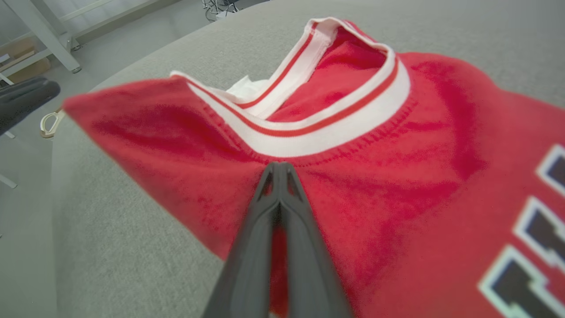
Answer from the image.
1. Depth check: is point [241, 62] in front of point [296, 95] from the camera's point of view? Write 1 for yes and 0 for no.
0
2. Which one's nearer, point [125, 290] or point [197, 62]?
point [125, 290]
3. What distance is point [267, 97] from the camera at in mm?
191
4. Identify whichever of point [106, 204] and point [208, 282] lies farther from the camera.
point [106, 204]
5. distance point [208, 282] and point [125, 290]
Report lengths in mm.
47
